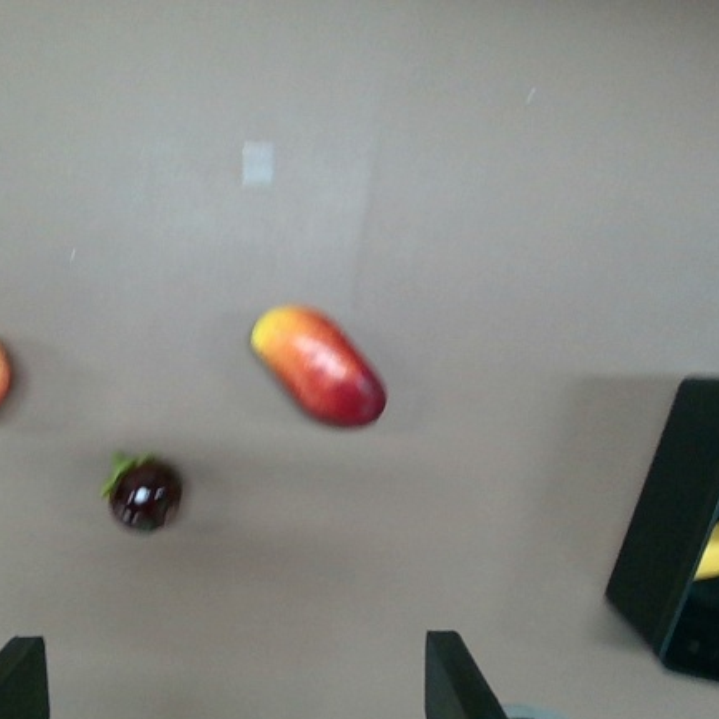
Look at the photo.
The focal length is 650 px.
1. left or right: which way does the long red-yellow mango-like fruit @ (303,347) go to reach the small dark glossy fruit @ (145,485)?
left
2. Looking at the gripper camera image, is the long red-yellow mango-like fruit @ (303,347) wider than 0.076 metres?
No
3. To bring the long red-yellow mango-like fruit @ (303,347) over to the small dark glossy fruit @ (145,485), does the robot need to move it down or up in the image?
down
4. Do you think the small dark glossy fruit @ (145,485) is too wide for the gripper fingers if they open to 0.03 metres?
Yes
